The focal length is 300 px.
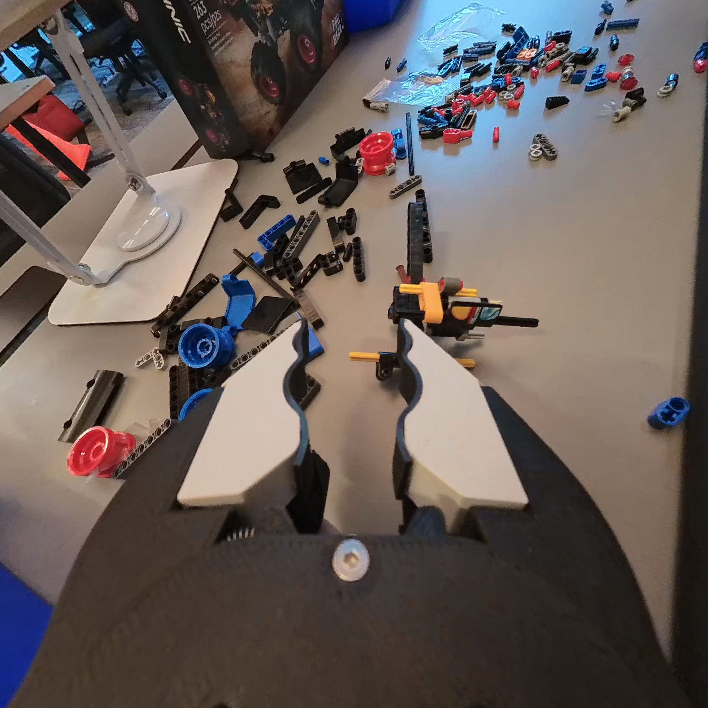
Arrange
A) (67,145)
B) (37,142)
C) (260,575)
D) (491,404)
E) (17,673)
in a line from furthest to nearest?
(67,145) > (37,142) > (17,673) > (491,404) > (260,575)

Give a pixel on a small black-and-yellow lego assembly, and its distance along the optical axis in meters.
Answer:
(440, 306), 0.148 meters

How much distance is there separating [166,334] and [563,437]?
0.891ft

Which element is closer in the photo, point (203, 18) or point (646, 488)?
point (646, 488)

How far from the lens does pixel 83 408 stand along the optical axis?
0.222 m

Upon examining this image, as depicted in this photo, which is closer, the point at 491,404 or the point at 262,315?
the point at 491,404

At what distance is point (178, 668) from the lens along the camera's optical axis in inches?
1.53

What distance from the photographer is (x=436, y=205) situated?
0.777 ft

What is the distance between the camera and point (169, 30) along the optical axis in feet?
0.825

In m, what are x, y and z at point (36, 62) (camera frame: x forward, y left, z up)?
(3.367, 3.597, 3.300)

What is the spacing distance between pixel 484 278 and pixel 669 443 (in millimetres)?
122

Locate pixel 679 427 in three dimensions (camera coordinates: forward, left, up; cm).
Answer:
(13.5, -14.8, -3.4)

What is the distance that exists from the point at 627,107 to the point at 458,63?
0.185 meters

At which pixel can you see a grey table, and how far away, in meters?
(555, 237), 0.196 meters

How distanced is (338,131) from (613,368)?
33.8cm

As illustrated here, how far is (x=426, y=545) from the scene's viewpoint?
51 millimetres

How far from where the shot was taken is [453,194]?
0.780ft

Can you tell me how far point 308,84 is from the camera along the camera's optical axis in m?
0.377

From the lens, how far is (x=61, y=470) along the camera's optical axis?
8.42 inches
